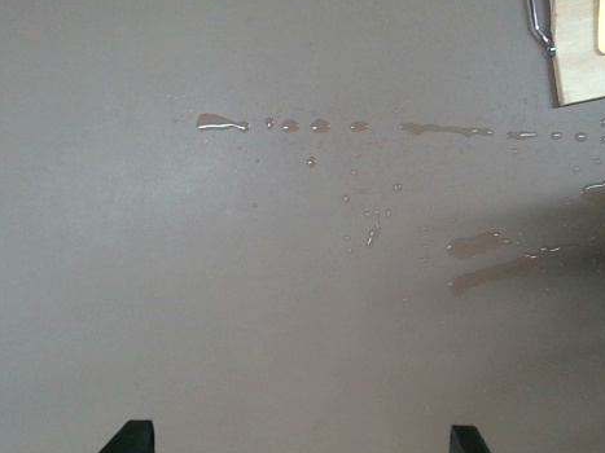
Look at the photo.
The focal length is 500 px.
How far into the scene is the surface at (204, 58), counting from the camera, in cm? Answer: It's roughly 62.2 cm from the lens.
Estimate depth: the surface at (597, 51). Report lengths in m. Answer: Approximately 0.559 m.
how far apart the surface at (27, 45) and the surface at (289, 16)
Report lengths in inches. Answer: That's roughly 12.5 in.
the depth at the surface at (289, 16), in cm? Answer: About 60.8 cm.
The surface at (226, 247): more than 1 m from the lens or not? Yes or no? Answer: No.
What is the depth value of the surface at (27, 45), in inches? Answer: It's roughly 25.2 in from the lens.
